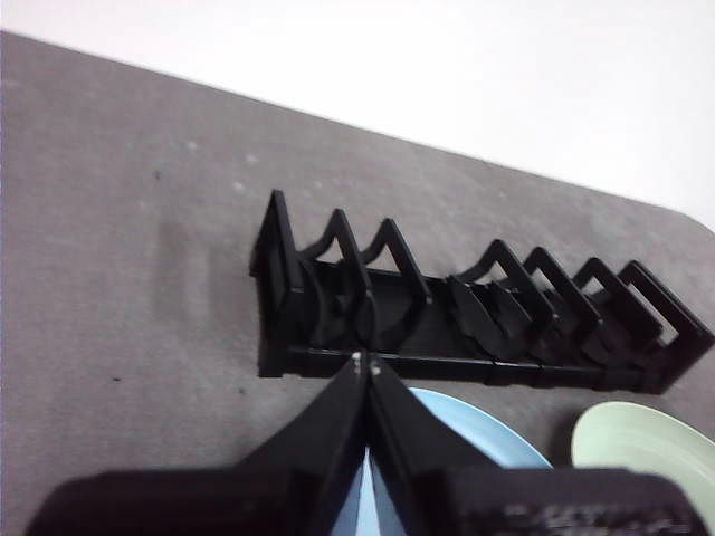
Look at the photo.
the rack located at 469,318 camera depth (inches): 17.6
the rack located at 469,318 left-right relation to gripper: right
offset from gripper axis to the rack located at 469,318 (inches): right by 3.6 and down by 5.0
